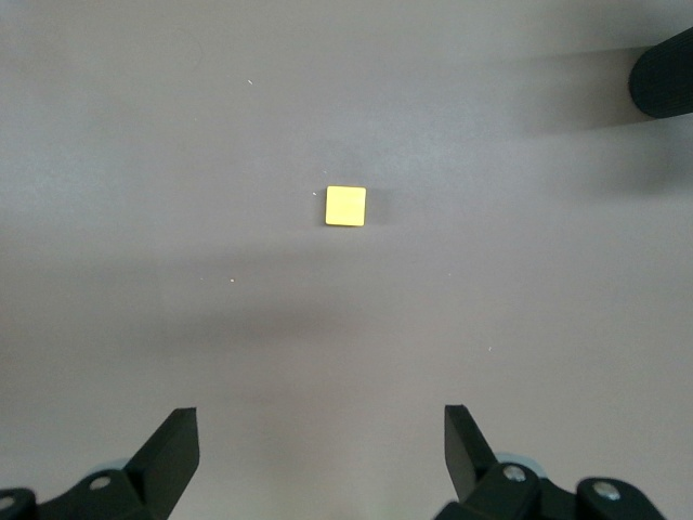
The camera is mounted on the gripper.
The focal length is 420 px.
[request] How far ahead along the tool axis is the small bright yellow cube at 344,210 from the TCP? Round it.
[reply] 39 centimeters.
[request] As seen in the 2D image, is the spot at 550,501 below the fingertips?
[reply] Yes.
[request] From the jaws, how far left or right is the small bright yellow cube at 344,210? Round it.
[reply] 1 centimeter to the right.
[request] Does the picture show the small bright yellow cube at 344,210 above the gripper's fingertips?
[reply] Yes.
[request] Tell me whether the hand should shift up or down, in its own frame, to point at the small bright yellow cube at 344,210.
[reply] The gripper should go up.
